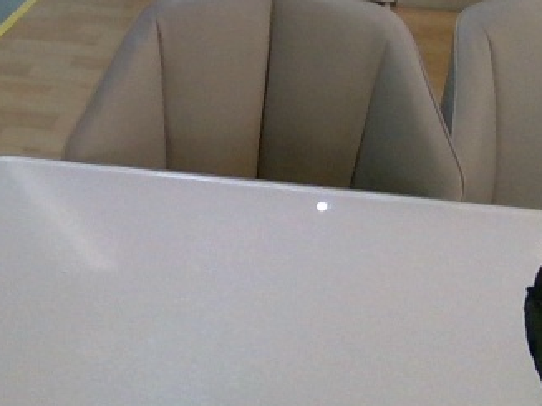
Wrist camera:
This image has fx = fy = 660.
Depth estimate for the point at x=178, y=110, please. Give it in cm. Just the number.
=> 80.6
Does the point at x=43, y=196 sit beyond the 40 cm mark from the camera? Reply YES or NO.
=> YES
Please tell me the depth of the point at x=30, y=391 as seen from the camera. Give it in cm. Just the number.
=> 50.0
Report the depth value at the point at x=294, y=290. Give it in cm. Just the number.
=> 62.8
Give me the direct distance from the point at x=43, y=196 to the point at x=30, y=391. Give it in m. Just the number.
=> 0.271
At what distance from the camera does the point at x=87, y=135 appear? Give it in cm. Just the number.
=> 79.1
